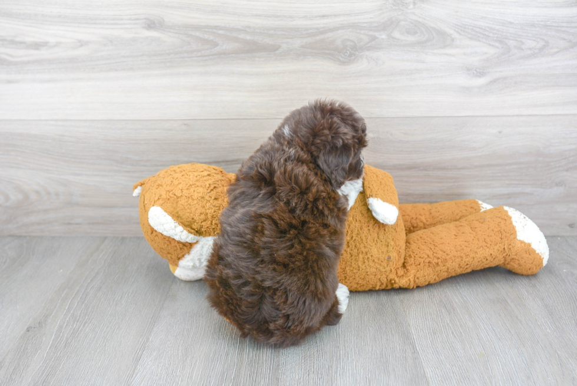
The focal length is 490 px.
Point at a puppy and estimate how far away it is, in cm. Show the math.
Pixel: (289, 226)
Endpoints: (254, 339), (328, 102)
Apparent span = √((328 - 254)² + (339 - 102)²) = 248 px
True span ≈ 27.4 cm
Depth = focal length × true span / apparent span = 490 × 27.4 / 248 = 54.1 cm
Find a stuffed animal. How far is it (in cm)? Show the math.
Pixel: (368, 231)
Endpoints: (142, 210), (548, 248)
Apparent span = √((548 - 142)² + (248 - 210)²) = 408 px
True span ≈ 55.1 cm
Depth = focal length × true span / apparent span = 490 × 55.1 / 408 = 66.2 cm
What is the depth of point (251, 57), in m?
0.71
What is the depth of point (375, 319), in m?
0.62
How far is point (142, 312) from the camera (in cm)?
65.1
